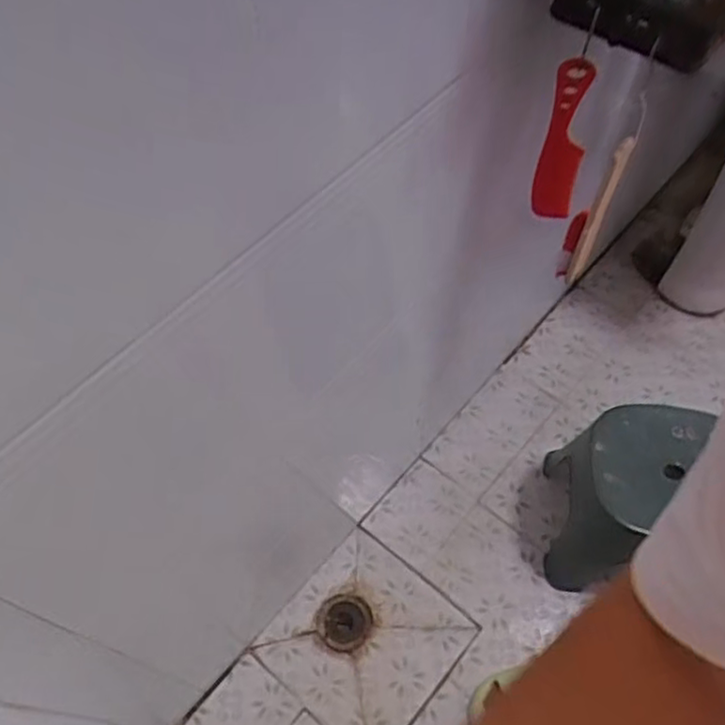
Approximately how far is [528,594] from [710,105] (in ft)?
3.994

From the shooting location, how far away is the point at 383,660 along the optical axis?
1261 millimetres

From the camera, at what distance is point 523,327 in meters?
1.609

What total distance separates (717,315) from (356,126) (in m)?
1.443

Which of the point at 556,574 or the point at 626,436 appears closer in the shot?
the point at 626,436

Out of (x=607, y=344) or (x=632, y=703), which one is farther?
(x=607, y=344)

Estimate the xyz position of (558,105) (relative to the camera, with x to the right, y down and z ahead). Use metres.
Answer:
(0.210, -0.275, 0.720)

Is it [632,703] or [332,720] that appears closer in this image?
[632,703]

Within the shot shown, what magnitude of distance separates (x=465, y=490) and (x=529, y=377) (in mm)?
329

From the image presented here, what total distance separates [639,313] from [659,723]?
1.523 m

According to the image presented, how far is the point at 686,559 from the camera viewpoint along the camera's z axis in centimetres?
29.1

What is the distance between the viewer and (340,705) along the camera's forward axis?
1218 millimetres

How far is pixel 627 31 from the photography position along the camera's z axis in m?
0.620

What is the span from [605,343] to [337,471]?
2.375 ft

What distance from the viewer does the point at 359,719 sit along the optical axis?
120.4 centimetres

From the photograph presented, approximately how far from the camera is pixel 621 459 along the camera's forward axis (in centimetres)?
115.6

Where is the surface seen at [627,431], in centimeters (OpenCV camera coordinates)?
(46.5, 12.1, 117.9)

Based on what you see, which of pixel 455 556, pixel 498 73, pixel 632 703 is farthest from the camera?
pixel 455 556

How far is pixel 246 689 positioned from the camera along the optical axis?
124.0 centimetres

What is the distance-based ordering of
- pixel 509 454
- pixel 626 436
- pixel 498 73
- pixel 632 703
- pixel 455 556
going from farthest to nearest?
1. pixel 509 454
2. pixel 455 556
3. pixel 626 436
4. pixel 498 73
5. pixel 632 703

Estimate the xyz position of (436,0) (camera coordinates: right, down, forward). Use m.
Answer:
(0.054, -0.267, 0.495)

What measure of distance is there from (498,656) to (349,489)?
43.3 cm

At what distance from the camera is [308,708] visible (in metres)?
1.214
